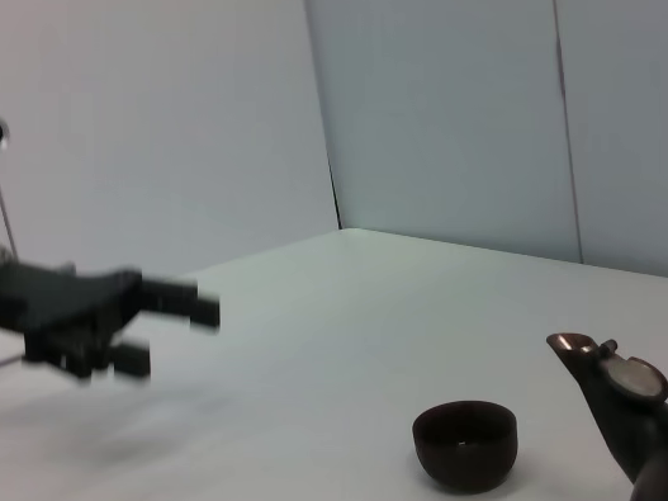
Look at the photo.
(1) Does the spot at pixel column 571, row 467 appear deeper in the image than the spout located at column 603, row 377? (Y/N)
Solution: Y
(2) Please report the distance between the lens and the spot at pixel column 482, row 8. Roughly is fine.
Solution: Around 73 cm.
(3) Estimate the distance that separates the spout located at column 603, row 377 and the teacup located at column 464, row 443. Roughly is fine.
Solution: Just about 13 cm.
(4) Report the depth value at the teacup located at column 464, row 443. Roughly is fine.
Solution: Somewhere near 40 cm.
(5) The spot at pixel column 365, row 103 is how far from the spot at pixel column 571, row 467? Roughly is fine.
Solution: About 61 cm apart.
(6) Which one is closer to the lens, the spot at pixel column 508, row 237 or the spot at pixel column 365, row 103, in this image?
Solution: the spot at pixel column 508, row 237
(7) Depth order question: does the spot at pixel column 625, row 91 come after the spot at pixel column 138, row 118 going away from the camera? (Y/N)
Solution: N
